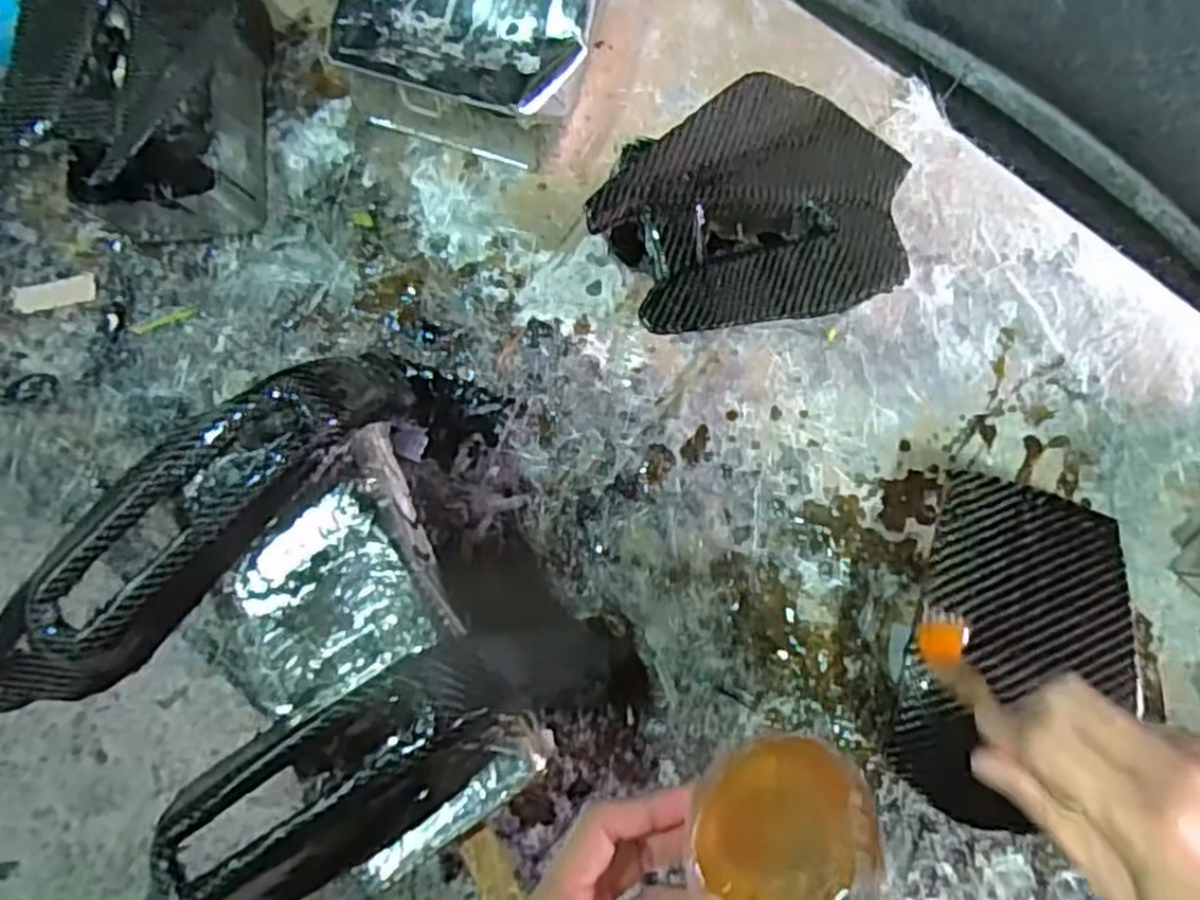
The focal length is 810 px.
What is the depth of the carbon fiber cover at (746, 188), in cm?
48.9
